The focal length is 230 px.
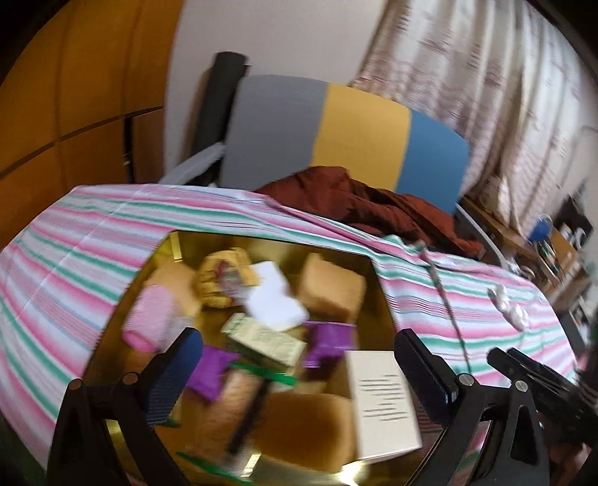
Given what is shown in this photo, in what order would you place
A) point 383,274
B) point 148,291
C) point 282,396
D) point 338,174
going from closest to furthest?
1. point 282,396
2. point 148,291
3. point 383,274
4. point 338,174

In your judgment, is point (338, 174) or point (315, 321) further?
point (338, 174)

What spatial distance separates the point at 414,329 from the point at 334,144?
0.793 metres

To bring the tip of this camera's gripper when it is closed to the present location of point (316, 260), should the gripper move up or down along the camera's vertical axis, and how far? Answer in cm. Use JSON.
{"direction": "up", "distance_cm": 3.6}

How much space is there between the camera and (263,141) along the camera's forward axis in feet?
2.763

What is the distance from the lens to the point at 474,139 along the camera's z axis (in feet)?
2.709

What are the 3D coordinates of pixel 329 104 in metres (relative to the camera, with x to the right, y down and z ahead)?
(0.131, -0.639, 0.769)

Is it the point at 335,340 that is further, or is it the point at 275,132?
the point at 275,132

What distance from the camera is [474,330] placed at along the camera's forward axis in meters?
0.300

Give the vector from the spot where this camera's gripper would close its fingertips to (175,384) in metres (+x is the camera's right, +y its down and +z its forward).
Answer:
(-0.049, 0.014, -0.057)

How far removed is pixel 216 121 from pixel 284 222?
79.9cm

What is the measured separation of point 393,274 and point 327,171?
0.339 meters

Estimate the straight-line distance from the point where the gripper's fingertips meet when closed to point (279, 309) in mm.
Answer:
119

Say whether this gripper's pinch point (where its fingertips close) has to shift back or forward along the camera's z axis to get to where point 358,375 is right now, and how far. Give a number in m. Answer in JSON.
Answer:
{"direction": "forward", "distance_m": 0.032}

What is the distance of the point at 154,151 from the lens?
985 mm

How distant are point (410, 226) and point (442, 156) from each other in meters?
0.600

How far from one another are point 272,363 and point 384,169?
3.019 ft

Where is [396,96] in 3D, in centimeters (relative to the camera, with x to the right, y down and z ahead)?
(49.6, -83.1, 85.6)

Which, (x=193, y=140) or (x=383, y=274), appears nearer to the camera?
(x=383, y=274)

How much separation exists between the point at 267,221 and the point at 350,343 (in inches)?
10.78

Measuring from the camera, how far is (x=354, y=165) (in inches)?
34.28

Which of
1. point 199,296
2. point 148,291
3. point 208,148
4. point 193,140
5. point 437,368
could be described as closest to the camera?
point 437,368

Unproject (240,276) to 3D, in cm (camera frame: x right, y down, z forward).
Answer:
(-5.7, 1.4, 22.8)

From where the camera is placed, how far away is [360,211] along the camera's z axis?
0.541 meters

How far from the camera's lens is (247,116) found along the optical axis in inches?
31.42

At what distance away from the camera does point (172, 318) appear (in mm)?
190

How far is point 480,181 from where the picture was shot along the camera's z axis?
3.290 feet
